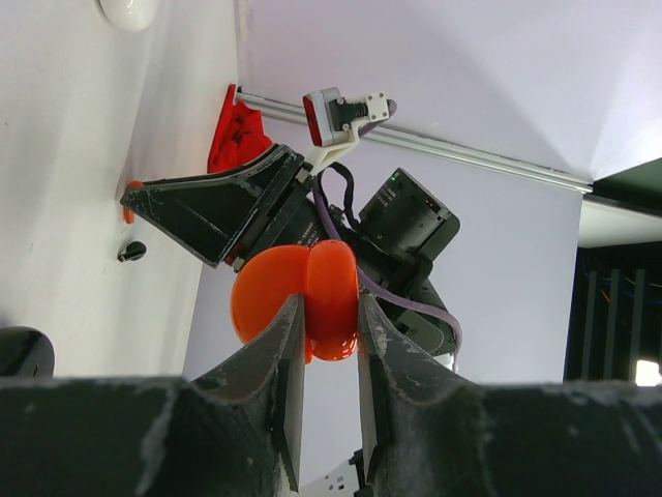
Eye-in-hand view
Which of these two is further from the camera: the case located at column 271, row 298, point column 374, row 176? point column 374, row 176
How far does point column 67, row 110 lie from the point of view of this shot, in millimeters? approx. 195 millimeters
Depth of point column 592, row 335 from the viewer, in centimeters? approx. 221.4 centimeters
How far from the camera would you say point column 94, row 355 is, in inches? approx. 11.5 inches
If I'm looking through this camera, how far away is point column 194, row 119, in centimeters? approx. 49.0 centimeters
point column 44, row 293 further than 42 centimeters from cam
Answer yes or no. no
